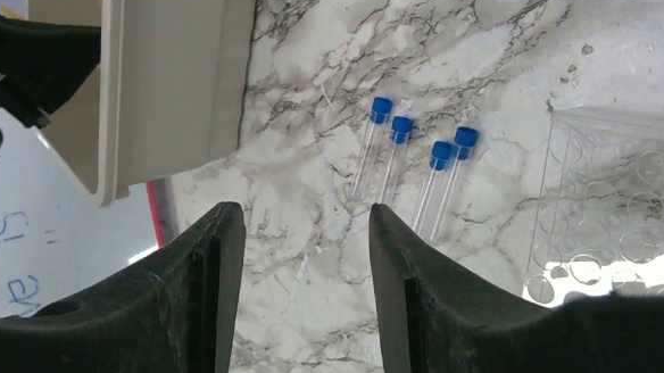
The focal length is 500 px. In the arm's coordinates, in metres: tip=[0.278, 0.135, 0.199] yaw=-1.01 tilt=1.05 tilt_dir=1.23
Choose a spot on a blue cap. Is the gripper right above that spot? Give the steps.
Blue cap: at (381, 102)
Where the gripper would land: (560, 154)
Gap right in the picture ≈ -0.119 m
Gap up in the picture ≈ 0.026 m
Picture right, in the arm's axes = (cos(yaw), sin(yaw)) = (cos(-1.01), sin(-1.01)) = (0.532, -0.847)
Picture up, in the arm's axes = (-sin(yaw), cos(yaw)) = (0.847, 0.532)
Move = gap right * picture right + gap up * picture up = -0.119 * (0.532, -0.847) + 0.026 * (0.847, 0.532) = (-0.041, 0.115) m
New position = tip + move = (0.278, 0.135) + (-0.041, 0.115) = (0.237, 0.250) m
Distance to move = sqrt((-0.041)^2 + 0.115^2) = 0.122 m
Lined up (within 0.02 m)? 0.122 >= 0.02, so no
